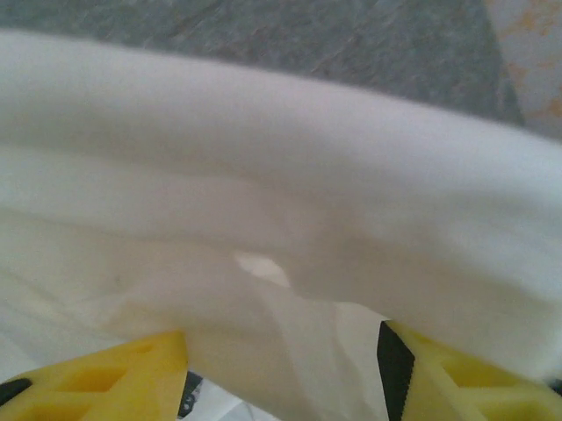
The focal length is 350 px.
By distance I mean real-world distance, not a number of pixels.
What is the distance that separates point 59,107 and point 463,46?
1.604 feet

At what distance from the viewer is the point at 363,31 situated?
368 millimetres

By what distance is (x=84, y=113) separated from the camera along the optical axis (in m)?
0.22

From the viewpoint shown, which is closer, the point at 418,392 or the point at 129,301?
the point at 418,392

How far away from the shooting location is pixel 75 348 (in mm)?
201

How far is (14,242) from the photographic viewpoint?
0.640 ft

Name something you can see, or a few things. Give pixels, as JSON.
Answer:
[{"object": "t-shirt", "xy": [281, 220]}]

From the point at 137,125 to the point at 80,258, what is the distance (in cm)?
9.3

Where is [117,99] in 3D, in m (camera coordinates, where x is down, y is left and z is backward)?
(-0.075, 0.106, -0.229)

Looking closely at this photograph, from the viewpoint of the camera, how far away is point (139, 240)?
21.4 cm

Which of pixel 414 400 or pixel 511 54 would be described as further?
pixel 511 54

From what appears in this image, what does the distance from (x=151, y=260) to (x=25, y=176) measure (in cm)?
8.7

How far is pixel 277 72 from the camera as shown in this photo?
30.5 centimetres

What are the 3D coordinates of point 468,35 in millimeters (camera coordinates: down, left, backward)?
(-244, -266, -474)

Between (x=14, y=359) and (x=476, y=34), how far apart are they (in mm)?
618

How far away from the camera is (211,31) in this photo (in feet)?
0.91

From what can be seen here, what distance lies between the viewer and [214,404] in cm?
24.7

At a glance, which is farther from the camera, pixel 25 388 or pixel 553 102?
pixel 553 102
